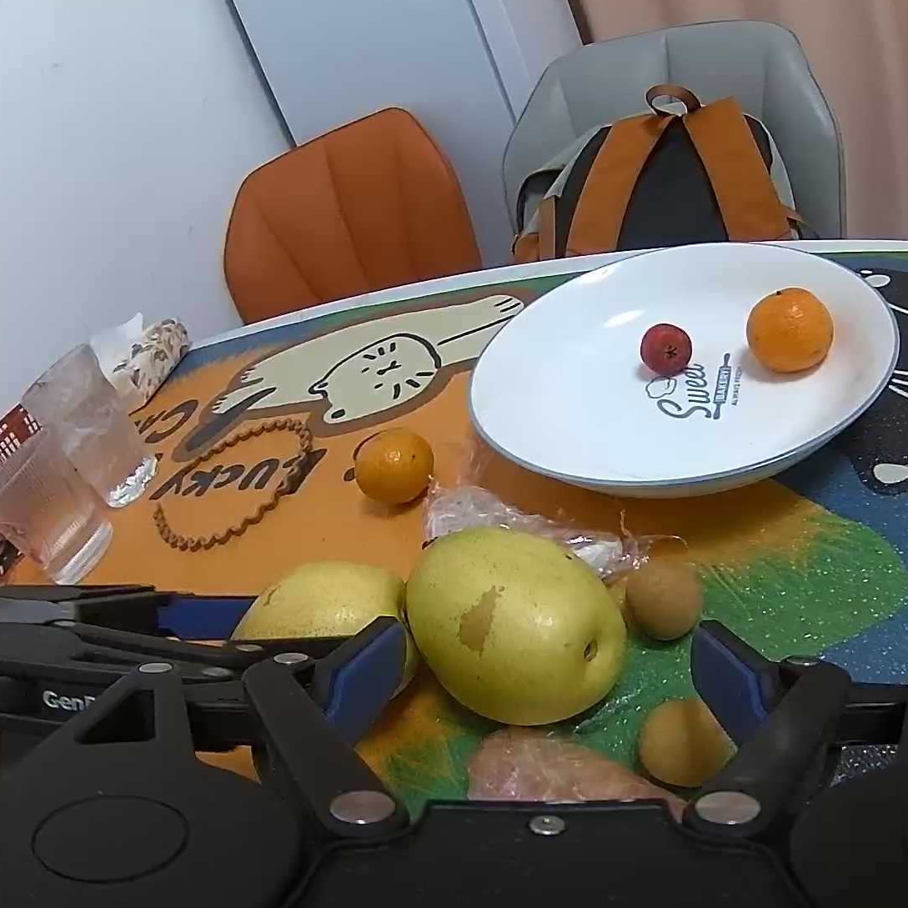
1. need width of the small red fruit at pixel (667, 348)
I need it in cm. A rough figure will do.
Around 3 cm across.
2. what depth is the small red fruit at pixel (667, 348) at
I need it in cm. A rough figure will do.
Its depth is about 31 cm.
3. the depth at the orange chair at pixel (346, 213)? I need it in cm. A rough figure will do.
Approximately 106 cm.
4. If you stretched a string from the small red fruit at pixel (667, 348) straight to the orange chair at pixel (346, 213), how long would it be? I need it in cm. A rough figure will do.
About 98 cm, straight-line.
